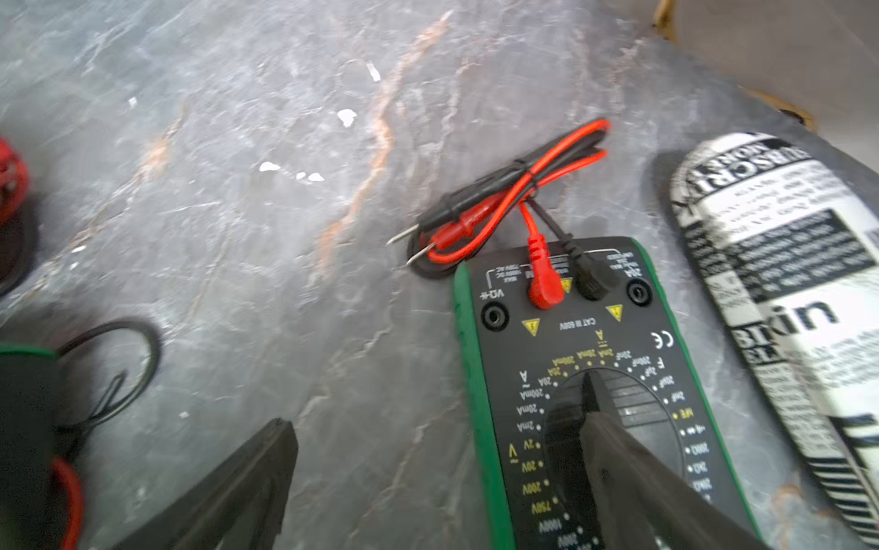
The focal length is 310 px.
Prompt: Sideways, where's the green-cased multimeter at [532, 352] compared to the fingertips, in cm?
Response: Right 3 centimetres.

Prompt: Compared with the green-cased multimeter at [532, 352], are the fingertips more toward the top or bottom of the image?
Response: Bottom.

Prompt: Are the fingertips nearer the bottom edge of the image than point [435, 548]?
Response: No.

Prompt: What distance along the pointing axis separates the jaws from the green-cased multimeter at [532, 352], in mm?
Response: 16 millimetres.

